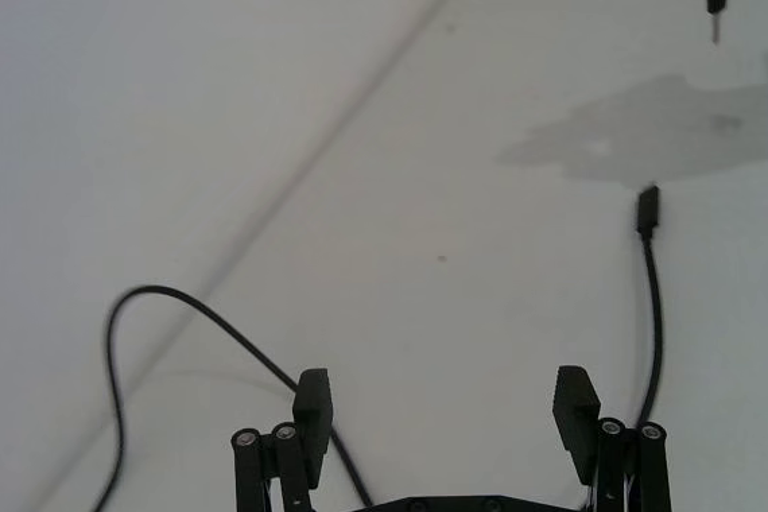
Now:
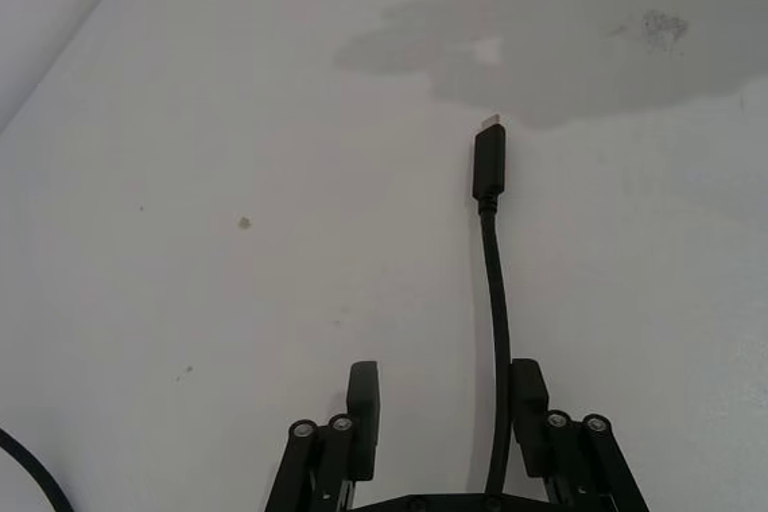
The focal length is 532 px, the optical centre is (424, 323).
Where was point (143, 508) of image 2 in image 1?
[377, 429]
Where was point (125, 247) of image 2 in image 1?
[351, 286]
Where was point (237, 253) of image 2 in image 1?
[428, 285]
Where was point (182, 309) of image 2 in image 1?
[393, 318]
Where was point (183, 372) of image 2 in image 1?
[397, 353]
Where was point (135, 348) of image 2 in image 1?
[363, 342]
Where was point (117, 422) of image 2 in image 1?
[355, 383]
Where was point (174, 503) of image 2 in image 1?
[397, 425]
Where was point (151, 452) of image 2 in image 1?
[379, 398]
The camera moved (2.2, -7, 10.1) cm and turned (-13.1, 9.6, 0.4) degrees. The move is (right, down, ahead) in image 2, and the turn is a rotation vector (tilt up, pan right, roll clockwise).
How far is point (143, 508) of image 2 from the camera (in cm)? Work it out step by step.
Match in image 1: (377, 429)
Lens distortion: small
With the camera's turn undone = (377, 429) rotated by (13.1, -9.6, -0.4) degrees = (287, 308)
Disparity in y = 308 - 508 = -200 px
Pixels from centre = 308 - 323 = -15 px
Depth = (focal length * move down - pixels from centre * move ahead) / disparity = (532 * (-7) - (-15) * 10.1) / (-200) = (-3724 - (-151.5)) / (-200) = -3572.5 / (-200) = 17.9 cm
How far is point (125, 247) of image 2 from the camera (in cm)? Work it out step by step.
Match in image 1: (351, 286)
Lens distortion: small
With the camera's turn undone = (351, 286) rotated by (13.1, -9.6, -0.4) degrees = (251, 156)
Disparity in x = 251 - 125 = 126 px
Pixels from centre = 251 - 424 = -173 px
Depth = (focal length * move right - pixels from centre * move ahead) / disparity = (532 * 2.2 - (-173) * 10.1) / 126 = (1170.4 - (-1747.3)) / 126 = 2917.7 / 126 = 23.2 cm
